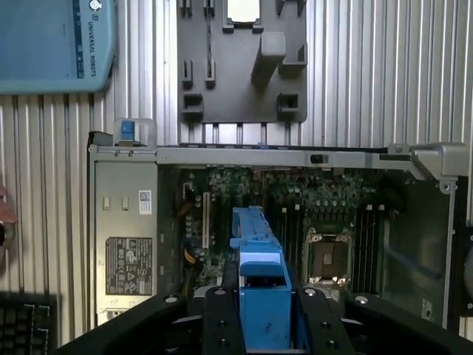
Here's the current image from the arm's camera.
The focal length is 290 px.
What is the distance between the camera and the black label located at (128,255)? A rough figure will do.

12 in

From this photo, how wide is the black label located at (128,255)? A rough figure will do.

2 in

